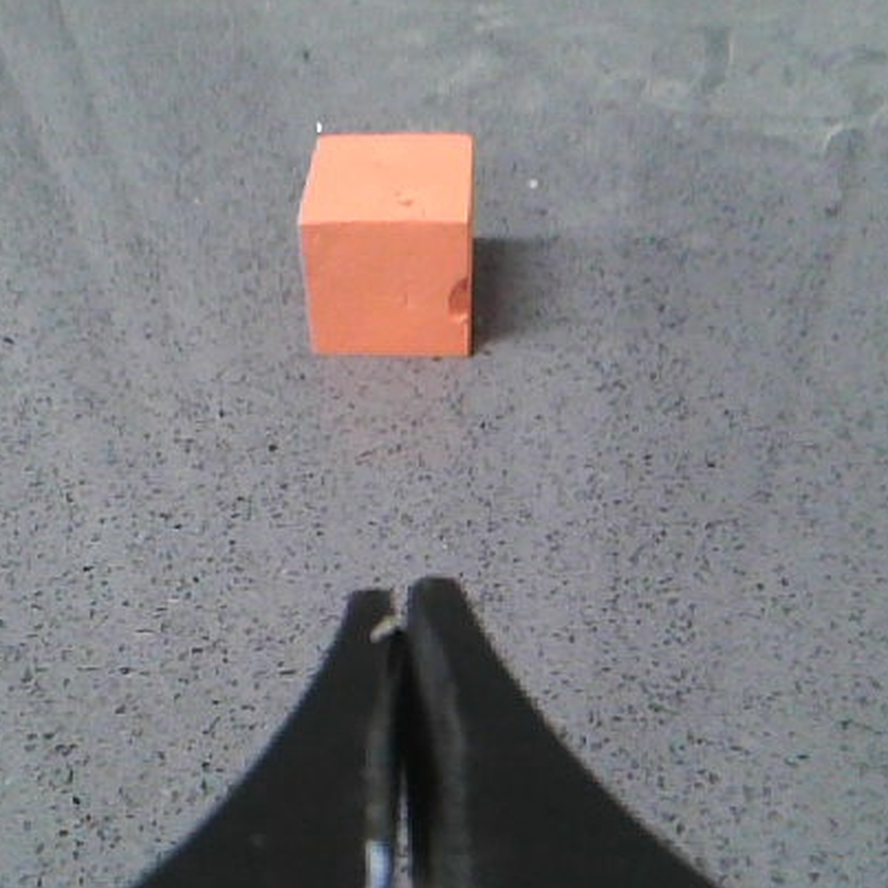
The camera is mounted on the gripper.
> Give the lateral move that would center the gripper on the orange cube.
left 0.009 m
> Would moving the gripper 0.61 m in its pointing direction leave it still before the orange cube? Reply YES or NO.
NO
